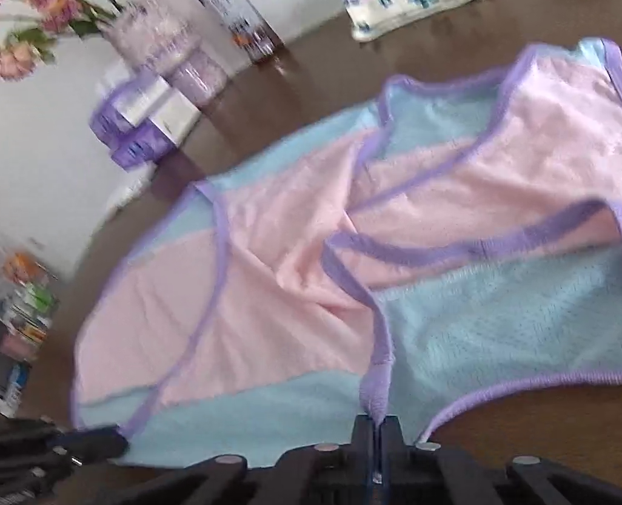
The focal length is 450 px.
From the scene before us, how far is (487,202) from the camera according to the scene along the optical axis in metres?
0.21

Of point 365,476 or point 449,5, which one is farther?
point 449,5

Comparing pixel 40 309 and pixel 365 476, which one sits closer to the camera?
pixel 365 476

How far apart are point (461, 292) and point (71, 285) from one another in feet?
2.17

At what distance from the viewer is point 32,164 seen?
1244 millimetres

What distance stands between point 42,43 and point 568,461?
2.966ft

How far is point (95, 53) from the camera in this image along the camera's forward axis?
87.0cm

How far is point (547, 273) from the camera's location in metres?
0.17

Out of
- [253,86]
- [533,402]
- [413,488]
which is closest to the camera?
[413,488]

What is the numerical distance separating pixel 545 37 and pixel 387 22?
22.8 cm

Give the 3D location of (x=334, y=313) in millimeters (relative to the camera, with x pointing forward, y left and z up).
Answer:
(232, -12, -31)

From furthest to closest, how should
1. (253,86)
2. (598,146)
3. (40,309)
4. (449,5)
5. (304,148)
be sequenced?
(40,309) > (253,86) > (449,5) > (304,148) > (598,146)

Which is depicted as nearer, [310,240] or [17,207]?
[310,240]

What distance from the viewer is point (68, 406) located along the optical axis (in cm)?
40.6

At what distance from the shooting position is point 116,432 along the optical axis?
0.28 metres

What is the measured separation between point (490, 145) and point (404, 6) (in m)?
0.31

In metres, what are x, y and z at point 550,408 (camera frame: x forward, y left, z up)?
(0.137, -0.084, -0.054)

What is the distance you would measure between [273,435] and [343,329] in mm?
63

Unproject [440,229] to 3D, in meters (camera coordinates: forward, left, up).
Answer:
(0.224, -0.065, 0.012)

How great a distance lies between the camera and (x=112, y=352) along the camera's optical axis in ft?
1.29

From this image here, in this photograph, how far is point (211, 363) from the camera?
275mm

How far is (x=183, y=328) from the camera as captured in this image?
326 millimetres

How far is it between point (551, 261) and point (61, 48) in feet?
3.62
